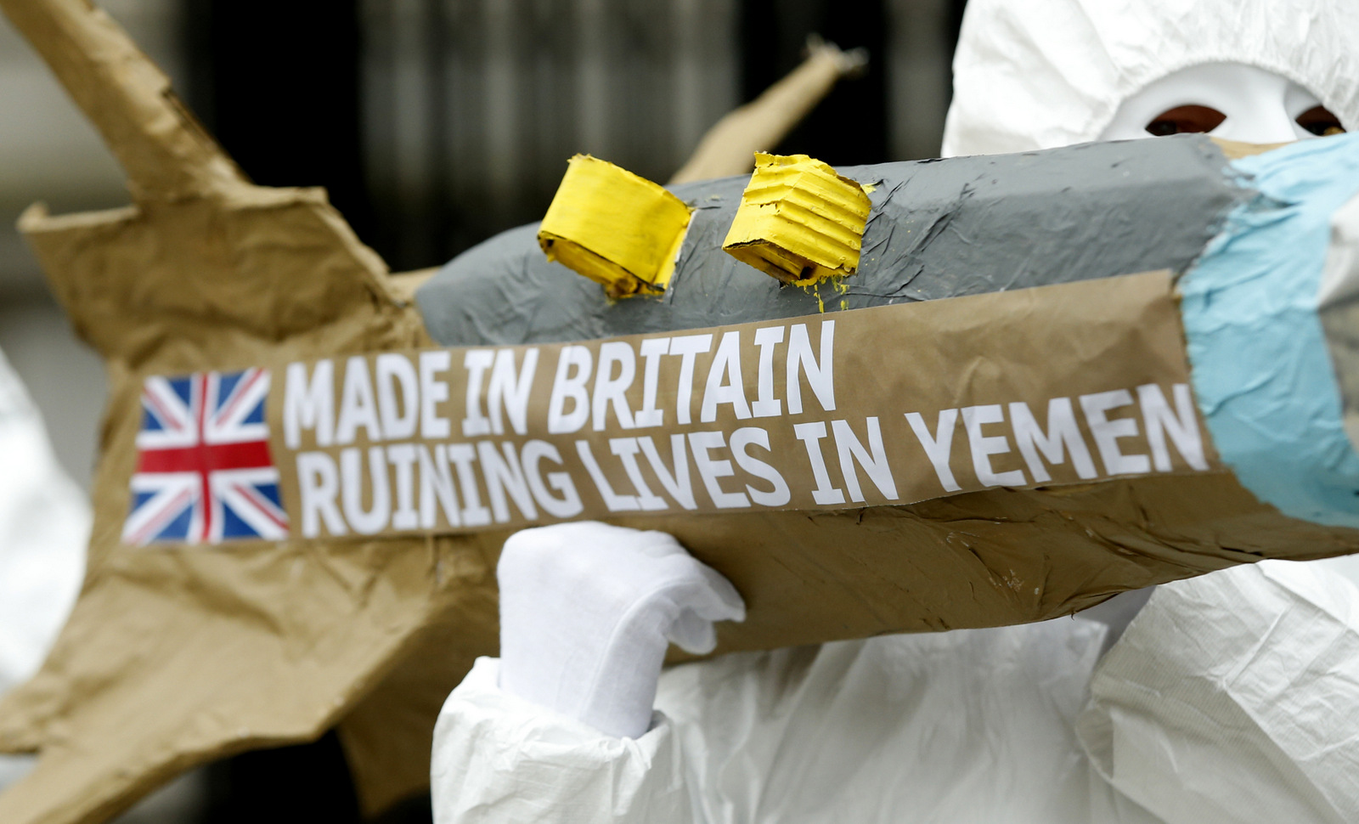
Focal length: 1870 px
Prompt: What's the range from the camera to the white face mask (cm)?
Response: 112.3 cm

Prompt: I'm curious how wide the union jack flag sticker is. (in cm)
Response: 9.1 cm

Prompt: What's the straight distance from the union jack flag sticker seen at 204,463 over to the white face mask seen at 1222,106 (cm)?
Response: 67.3 cm

